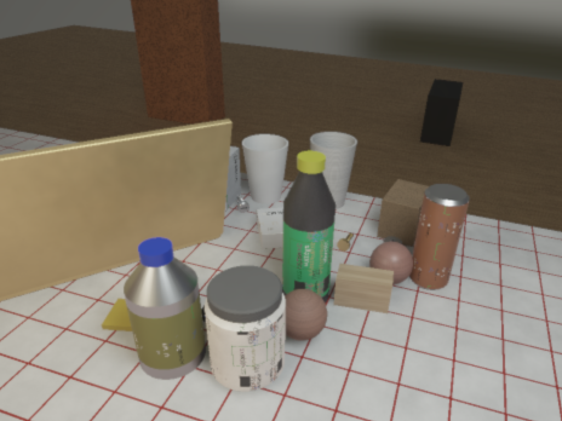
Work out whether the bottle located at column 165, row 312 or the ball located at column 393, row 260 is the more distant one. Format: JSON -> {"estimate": "ball"}
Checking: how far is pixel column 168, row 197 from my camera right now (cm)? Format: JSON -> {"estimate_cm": 59.4}
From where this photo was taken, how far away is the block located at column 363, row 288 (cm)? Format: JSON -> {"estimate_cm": 54.5}
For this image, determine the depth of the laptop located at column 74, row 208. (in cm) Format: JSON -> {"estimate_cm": 53.6}
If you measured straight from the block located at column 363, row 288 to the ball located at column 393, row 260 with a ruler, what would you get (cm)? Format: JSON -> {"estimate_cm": 5.7}
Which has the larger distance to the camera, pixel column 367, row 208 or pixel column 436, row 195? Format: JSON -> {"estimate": "pixel column 367, row 208"}
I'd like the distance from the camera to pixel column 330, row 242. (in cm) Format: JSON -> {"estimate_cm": 52.7}
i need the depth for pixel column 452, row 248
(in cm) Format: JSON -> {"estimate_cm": 55.8}
